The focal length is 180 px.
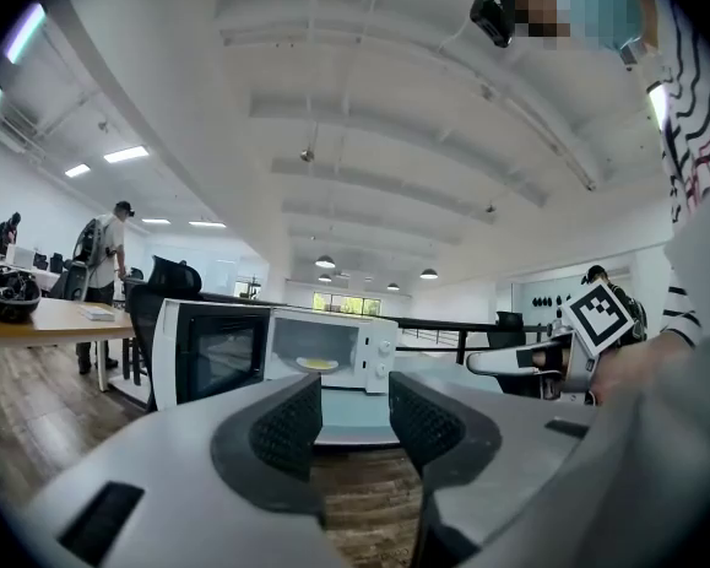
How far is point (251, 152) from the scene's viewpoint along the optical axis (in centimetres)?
255.0

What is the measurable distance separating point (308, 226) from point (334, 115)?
10.806ft

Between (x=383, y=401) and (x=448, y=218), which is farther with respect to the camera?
(x=448, y=218)

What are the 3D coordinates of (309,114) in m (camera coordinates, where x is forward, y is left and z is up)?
(2.116, 0.681, 2.479)

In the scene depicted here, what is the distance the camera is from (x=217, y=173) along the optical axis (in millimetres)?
1987

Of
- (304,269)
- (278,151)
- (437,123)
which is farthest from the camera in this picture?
(304,269)

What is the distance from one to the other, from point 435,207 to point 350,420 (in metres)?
4.84

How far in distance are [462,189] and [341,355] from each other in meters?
4.38

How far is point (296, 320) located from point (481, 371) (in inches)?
22.60

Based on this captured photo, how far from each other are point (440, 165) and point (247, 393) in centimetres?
405.9

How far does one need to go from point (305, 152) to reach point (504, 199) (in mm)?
4205

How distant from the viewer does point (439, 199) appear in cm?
389.6

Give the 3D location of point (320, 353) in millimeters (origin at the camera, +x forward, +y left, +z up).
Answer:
(686, 133, -271)

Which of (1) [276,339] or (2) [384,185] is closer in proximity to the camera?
(1) [276,339]

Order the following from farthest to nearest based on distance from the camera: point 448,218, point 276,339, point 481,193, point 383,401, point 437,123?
point 448,218, point 481,193, point 437,123, point 276,339, point 383,401

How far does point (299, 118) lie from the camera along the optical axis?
7.031 feet

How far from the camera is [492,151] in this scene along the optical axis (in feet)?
7.78

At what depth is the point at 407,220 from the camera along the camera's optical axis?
190.02 inches

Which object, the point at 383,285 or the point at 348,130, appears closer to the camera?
the point at 348,130

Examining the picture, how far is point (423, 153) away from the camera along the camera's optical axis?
9.124 feet

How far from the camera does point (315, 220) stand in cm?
492.9

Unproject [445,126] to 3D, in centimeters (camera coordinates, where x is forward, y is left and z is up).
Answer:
(218.7, -139.9, 246.0)

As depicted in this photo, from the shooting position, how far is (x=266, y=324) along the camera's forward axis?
0.55 m
